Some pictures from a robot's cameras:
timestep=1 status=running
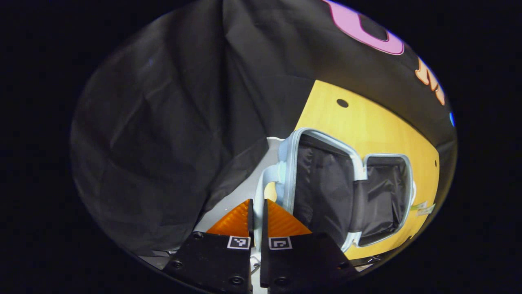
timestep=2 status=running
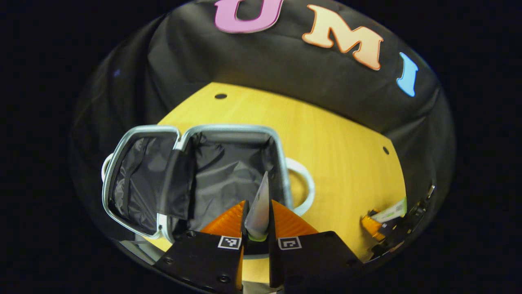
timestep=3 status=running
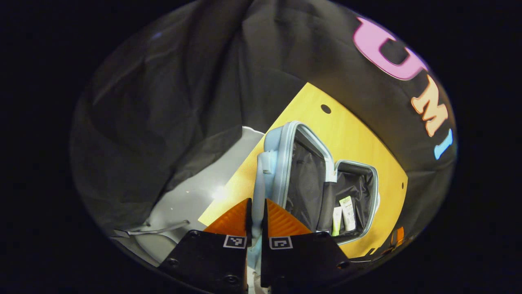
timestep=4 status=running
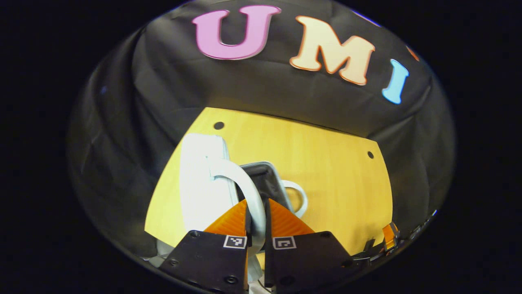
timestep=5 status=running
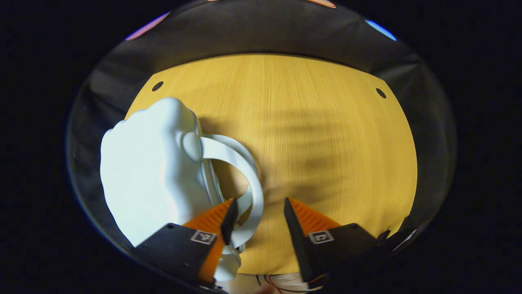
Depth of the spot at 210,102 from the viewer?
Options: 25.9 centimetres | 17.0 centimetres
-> 25.9 centimetres
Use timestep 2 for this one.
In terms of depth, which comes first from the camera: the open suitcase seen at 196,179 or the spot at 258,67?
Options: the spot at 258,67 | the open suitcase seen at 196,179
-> the open suitcase seen at 196,179
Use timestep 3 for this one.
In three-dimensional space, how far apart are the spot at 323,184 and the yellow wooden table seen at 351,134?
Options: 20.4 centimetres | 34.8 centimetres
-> 34.8 centimetres
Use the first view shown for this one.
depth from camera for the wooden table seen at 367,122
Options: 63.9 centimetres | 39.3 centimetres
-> 39.3 centimetres
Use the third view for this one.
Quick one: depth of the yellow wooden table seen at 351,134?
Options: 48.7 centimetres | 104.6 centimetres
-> 48.7 centimetres
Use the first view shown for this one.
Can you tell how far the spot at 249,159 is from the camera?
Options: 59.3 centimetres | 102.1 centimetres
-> 102.1 centimetres
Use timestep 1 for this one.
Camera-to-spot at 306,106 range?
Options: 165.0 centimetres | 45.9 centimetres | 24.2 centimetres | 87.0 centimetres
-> 45.9 centimetres
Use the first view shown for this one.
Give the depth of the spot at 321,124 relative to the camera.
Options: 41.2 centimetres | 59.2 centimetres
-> 41.2 centimetres
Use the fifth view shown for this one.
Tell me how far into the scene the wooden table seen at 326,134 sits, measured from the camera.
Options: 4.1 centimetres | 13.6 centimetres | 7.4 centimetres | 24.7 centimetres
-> 24.7 centimetres
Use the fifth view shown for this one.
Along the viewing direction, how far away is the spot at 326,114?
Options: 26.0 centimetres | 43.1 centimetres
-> 26.0 centimetres
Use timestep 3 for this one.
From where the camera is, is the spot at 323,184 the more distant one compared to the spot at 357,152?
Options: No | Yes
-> No
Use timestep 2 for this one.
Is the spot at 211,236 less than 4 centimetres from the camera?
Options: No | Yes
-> No
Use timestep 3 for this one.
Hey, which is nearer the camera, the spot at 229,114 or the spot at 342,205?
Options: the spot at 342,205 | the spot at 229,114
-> the spot at 342,205
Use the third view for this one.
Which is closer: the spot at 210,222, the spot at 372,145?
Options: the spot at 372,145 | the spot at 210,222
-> the spot at 210,222
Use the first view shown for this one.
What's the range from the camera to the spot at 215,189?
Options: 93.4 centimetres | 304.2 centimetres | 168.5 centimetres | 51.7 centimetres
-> 93.4 centimetres
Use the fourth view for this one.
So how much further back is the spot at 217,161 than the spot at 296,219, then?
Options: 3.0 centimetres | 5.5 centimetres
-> 5.5 centimetres
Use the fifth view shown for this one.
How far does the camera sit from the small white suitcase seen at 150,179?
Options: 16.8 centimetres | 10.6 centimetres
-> 10.6 centimetres
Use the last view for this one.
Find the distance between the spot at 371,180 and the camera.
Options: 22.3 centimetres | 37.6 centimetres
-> 22.3 centimetres
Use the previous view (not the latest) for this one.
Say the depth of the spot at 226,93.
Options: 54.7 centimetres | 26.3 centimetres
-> 54.7 centimetres
